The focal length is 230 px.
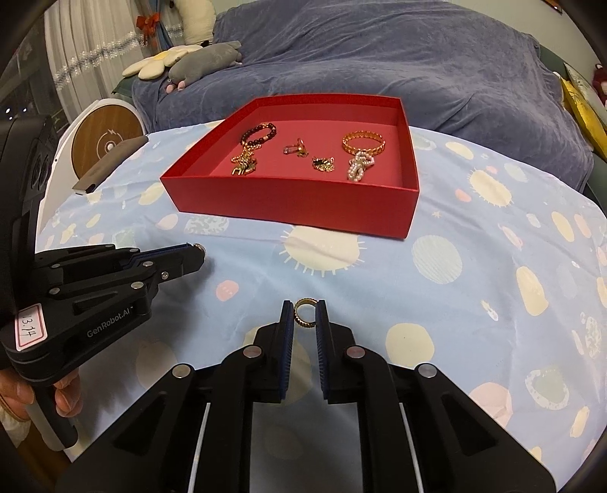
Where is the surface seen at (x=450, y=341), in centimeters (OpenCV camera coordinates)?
(9.8, 6.4, 12.5)

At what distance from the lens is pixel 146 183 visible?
0.969 ft

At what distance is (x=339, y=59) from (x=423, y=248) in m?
0.995

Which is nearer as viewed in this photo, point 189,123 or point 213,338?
point 213,338

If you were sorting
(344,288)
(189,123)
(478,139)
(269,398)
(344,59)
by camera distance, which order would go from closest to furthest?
1. (269,398)
2. (344,288)
3. (478,139)
4. (344,59)
5. (189,123)

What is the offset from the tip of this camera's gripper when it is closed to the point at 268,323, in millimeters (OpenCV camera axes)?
(-25, 15, 21)

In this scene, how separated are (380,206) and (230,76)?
1023 millimetres

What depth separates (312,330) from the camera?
14.4cm

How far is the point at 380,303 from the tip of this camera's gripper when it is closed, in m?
0.055

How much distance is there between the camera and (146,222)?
0.235 meters

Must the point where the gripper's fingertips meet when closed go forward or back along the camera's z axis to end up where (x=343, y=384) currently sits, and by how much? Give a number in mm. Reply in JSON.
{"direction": "back", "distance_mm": 62}

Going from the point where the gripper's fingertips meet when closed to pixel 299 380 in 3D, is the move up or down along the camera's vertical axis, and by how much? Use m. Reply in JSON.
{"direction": "down", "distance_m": 0.044}

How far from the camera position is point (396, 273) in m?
0.164

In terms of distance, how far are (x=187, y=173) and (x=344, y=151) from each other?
0.630ft

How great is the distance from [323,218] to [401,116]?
0.191m

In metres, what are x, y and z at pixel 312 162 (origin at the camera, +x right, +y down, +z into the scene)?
(0.010, -0.100, 0.265)

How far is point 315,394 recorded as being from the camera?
0.385 feet

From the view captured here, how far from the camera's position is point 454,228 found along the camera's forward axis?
0.595ft

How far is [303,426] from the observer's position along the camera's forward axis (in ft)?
0.345

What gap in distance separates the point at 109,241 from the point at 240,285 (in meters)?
0.214

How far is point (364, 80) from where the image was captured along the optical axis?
60.4 cm

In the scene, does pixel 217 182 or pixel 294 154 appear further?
pixel 294 154

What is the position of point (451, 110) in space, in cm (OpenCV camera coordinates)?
(47.2, -43.2, 54.1)

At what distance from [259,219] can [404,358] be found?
0.542 feet

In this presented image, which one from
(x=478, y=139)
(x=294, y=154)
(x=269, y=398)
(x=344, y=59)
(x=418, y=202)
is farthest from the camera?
(x=344, y=59)

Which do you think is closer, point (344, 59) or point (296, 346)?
point (296, 346)

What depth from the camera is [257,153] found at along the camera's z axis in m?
0.296
